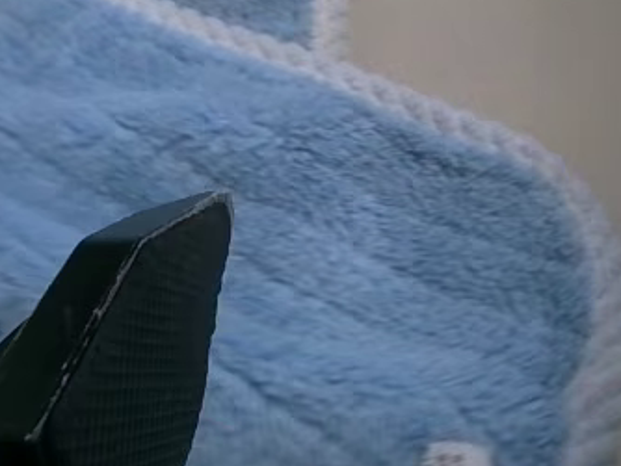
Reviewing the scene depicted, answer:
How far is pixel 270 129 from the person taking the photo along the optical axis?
0.157 meters

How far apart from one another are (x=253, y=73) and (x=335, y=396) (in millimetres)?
76

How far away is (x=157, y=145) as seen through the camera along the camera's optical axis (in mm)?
158

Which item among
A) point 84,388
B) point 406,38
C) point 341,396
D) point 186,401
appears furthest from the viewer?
point 406,38

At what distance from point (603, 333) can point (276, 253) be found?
0.062m

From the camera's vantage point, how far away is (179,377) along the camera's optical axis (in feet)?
0.288

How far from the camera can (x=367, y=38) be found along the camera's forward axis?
16.7cm

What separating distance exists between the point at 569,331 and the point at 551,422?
0.053 feet

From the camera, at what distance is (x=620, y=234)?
0.133 meters

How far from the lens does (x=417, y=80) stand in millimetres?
159

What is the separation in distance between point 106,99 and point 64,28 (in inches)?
1.04

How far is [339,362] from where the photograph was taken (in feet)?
0.430

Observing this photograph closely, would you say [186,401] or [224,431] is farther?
[224,431]

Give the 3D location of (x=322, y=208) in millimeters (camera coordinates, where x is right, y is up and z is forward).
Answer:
(3, 5, 146)

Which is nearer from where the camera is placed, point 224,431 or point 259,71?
point 224,431

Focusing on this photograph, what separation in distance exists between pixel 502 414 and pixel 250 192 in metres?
0.065

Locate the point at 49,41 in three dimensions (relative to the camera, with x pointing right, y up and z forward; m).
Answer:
(-0.060, 0.045, 0.174)

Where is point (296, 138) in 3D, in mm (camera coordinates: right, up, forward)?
(-3, 20, 156)

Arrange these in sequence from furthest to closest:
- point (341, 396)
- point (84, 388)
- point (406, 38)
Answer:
1. point (406, 38)
2. point (341, 396)
3. point (84, 388)

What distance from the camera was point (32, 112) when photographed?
164 mm

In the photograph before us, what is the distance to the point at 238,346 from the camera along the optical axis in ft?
0.444
